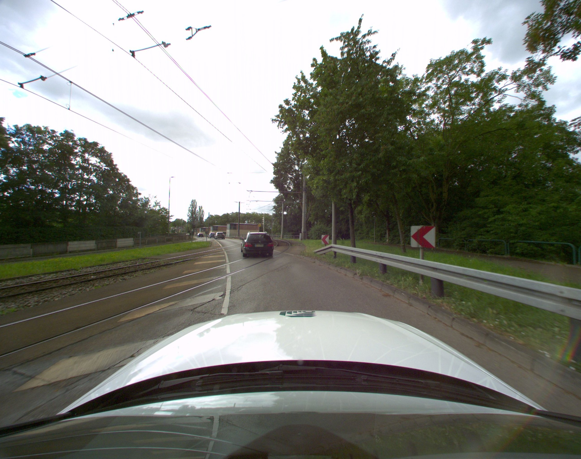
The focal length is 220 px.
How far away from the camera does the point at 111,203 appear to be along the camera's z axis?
21077mm

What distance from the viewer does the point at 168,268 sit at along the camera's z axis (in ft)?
29.9

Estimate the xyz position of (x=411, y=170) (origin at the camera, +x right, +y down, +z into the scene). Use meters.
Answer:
(5.67, -2.74, 10.52)

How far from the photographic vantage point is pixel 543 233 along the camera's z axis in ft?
34.7

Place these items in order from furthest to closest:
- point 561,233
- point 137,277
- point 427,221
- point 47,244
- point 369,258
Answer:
point 427,221
point 47,244
point 561,233
point 137,277
point 369,258

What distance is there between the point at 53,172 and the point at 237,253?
17.0 meters

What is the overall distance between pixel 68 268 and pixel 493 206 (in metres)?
24.1

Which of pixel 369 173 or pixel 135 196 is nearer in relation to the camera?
pixel 369 173

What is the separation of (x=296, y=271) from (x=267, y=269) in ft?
3.86

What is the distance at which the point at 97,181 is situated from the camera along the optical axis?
2165cm

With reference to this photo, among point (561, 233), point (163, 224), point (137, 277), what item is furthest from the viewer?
point (163, 224)

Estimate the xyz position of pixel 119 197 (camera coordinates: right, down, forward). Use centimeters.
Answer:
(-1857, -320, 2300)

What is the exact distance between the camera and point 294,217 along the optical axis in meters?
52.9

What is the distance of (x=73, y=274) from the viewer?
8.46 meters

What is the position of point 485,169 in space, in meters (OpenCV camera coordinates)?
(17.00, -5.14, 19.38)

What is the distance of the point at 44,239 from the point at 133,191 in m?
11.3

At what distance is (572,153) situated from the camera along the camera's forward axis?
21.9 metres

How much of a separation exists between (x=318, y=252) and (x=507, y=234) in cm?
1004

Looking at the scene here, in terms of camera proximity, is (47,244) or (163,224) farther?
(163,224)

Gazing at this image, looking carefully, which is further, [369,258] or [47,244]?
[47,244]

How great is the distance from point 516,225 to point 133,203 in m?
35.4

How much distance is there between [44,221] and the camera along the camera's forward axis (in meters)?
17.7

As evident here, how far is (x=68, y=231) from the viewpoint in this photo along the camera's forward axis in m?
18.9
